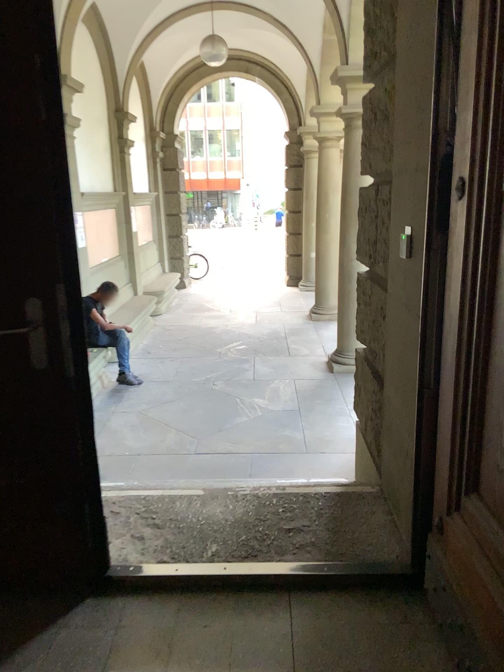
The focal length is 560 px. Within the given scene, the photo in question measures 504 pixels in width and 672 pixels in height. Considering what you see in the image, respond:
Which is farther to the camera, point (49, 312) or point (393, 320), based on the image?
point (393, 320)

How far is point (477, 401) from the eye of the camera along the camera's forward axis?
1552 mm

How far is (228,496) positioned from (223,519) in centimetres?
21

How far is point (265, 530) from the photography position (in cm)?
239

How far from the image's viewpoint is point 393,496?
250cm

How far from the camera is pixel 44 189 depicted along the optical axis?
175 cm

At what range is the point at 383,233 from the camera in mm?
2797

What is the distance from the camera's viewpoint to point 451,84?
1.63 metres

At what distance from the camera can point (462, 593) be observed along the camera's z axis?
63.1 inches

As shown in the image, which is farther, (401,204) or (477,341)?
(401,204)

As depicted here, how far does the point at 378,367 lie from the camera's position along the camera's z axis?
303 centimetres

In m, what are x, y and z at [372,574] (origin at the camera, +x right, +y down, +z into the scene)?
(0.46, 0.93, 2.11)

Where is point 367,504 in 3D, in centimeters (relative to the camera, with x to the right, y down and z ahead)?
(53, 80, 256)

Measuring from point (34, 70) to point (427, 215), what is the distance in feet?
4.31

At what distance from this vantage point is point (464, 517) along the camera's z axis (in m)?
1.61

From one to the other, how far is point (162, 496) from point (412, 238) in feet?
5.45

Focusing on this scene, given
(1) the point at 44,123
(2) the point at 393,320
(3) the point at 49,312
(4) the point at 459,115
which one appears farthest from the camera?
(2) the point at 393,320

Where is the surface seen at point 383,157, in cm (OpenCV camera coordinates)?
(66, -85, 277)

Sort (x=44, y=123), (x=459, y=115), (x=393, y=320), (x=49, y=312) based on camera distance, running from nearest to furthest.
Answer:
(x=459, y=115), (x=44, y=123), (x=49, y=312), (x=393, y=320)

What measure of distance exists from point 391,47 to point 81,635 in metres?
2.74

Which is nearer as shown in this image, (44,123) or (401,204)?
(44,123)

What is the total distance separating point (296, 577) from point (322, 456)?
2.55 metres

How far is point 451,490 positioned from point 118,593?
4.21 ft
